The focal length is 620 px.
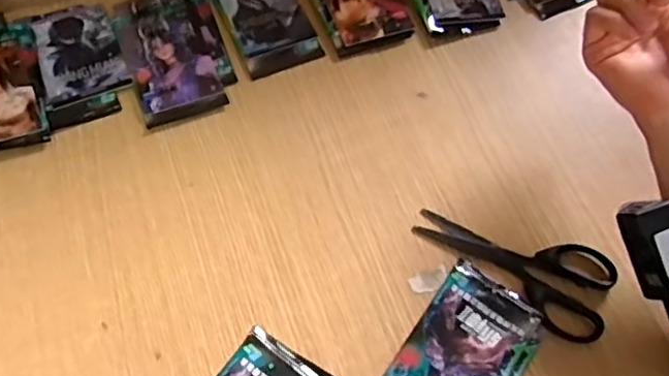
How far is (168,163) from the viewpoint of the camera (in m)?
0.51

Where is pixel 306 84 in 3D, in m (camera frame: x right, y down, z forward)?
(-0.026, -0.094, 0.555)

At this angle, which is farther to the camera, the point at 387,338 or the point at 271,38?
the point at 271,38

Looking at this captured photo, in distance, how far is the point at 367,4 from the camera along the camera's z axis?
0.58 meters

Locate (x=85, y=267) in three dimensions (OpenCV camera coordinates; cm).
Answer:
(-18.9, 6.0, 46.3)

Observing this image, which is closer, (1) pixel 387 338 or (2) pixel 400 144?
(1) pixel 387 338

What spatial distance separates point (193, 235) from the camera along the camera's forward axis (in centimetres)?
48.1

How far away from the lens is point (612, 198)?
52.3 centimetres

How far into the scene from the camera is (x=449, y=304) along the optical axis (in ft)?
1.52

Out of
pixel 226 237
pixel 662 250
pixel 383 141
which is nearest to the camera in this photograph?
pixel 662 250

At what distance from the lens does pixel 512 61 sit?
1.905ft

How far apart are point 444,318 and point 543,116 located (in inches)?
8.53

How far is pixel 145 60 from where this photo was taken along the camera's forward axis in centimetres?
54.1

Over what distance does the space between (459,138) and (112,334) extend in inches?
12.74

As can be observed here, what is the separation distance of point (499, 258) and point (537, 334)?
0.202ft

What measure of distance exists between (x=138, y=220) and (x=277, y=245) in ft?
0.36

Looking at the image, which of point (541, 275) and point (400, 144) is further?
point (400, 144)

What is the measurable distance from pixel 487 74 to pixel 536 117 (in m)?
0.06

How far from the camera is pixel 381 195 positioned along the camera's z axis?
0.51 m

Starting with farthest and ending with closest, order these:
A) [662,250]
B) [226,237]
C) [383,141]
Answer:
[383,141]
[226,237]
[662,250]

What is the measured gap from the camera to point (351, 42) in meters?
0.57

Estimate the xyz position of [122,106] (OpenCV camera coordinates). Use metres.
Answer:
(-0.184, -0.070, 0.526)

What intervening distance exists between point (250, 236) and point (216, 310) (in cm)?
6.3
